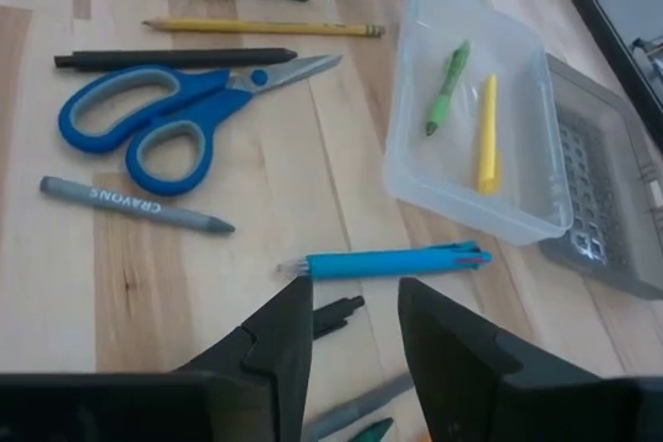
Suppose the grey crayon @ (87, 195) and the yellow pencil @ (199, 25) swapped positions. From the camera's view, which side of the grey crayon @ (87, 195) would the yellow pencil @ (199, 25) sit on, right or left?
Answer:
left
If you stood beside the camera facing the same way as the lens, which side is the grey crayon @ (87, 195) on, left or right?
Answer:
left
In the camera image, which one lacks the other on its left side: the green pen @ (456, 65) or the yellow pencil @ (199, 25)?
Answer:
the yellow pencil
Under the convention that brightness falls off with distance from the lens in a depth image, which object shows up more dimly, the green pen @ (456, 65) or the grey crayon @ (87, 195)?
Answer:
the green pen
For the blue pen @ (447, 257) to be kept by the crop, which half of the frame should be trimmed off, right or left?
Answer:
left
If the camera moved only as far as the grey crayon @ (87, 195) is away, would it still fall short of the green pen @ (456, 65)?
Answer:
yes
